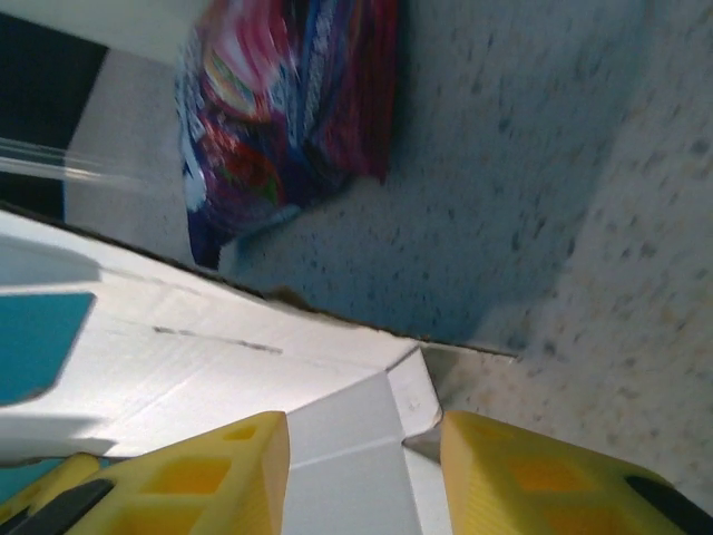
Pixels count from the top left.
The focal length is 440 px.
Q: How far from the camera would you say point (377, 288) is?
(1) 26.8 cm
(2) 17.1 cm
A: 2
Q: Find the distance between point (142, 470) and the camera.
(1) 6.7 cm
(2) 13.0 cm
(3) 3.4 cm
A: 1
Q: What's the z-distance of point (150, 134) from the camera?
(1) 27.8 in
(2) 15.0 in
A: 2
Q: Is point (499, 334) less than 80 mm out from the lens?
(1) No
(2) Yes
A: 1
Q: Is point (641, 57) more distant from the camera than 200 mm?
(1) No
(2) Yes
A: 1
